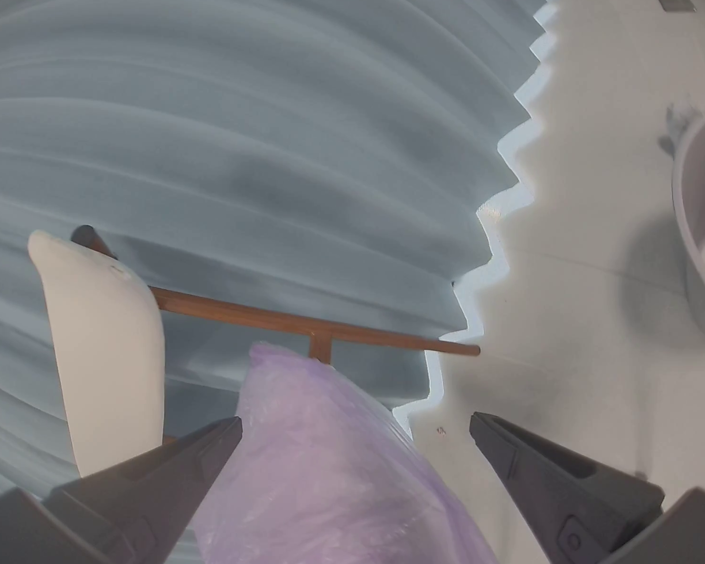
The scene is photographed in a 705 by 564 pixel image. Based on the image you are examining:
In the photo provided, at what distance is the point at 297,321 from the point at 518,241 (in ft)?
1.669

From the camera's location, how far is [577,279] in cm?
35.8

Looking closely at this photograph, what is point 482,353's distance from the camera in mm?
513

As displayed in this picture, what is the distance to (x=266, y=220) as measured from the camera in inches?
16.12

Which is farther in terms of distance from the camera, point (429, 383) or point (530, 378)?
point (429, 383)

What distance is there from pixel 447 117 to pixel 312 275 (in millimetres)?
384

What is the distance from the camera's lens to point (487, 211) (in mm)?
591

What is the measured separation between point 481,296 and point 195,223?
0.620 metres

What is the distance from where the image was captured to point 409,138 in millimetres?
449

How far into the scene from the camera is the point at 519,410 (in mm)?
388

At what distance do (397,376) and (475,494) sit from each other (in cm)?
33.6

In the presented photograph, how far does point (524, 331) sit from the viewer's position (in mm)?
435

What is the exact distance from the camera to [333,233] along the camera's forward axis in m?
0.464

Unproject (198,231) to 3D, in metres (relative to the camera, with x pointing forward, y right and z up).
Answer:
(0.344, -0.240, 0.081)

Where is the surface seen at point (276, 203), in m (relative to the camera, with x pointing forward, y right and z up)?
(0.407, -0.131, 0.136)

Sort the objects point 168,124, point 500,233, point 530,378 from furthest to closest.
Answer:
point 500,233, point 530,378, point 168,124

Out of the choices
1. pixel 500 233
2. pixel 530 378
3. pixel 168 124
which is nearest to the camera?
pixel 168 124

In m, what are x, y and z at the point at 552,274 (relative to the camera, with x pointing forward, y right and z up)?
(0.407, 0.398, 0.021)

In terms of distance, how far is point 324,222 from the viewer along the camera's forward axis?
0.448 meters

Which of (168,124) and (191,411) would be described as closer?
(168,124)

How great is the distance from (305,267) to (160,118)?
0.340m

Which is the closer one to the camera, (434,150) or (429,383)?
(434,150)

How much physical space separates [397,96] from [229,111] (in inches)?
11.06
